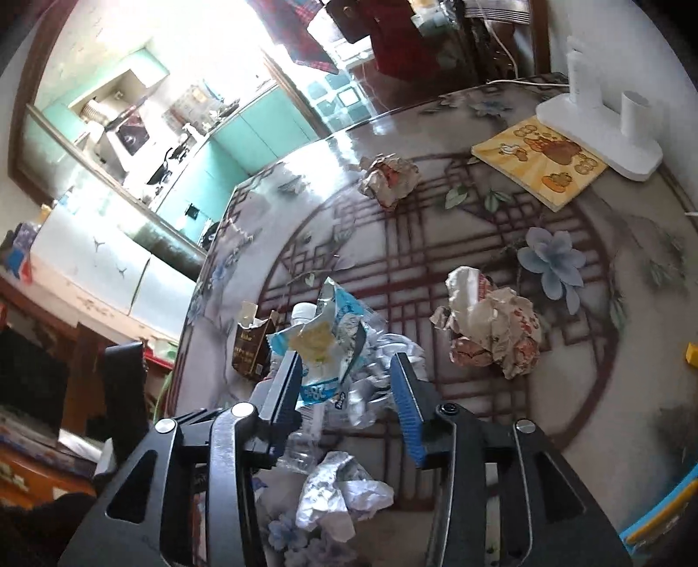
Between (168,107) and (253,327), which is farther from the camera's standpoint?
(168,107)

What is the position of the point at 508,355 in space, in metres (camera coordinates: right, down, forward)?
(0.115, 0.048, 0.159)

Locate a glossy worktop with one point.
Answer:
(588,392)

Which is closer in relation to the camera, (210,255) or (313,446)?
(313,446)

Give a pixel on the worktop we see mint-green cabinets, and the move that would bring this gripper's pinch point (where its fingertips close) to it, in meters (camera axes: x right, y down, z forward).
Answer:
[244,135], offset (-1.007, -1.569, 2.142)

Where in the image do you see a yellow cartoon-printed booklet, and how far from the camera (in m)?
[538,164], 0.237 m

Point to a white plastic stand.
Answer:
(611, 144)

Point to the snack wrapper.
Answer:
[324,345]

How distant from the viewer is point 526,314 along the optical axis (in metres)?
0.16

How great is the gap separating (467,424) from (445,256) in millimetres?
216

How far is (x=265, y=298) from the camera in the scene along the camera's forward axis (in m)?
0.37

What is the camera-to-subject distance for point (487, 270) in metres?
0.23

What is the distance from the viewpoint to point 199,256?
1.79 metres

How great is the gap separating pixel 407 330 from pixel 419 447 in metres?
0.18

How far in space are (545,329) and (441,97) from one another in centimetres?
49.0

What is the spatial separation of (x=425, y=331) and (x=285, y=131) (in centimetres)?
266.1

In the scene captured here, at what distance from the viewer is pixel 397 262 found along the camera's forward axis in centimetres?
28.8

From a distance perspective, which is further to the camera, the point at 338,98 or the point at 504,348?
the point at 338,98

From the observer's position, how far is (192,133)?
213.9 cm

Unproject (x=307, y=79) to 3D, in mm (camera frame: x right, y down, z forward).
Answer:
(-140, -796, 798)

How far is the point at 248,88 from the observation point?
2.16 meters

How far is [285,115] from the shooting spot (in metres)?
2.13
